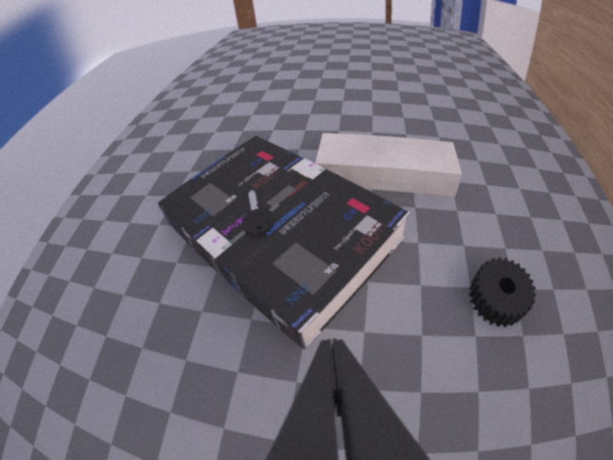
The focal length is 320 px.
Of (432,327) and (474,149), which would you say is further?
(474,149)

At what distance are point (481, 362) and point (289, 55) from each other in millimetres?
640

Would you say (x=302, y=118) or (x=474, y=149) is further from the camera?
(x=302, y=118)

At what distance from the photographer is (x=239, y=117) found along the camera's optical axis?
0.439 m

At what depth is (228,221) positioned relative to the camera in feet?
0.856

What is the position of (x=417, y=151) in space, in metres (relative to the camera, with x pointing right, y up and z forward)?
(0.113, 0.080, 0.304)

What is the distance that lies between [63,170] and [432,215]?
266.7cm

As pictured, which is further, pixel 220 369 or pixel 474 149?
pixel 474 149

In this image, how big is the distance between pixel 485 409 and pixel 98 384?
29.7 centimetres

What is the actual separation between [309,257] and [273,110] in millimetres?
293

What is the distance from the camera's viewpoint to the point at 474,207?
28.9cm

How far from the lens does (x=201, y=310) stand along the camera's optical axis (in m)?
0.245

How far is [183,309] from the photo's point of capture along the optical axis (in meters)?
0.246

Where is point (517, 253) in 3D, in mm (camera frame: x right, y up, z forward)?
(194, -22, 249)

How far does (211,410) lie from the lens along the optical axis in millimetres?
191

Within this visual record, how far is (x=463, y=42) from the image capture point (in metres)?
0.645

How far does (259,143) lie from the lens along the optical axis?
1.088ft
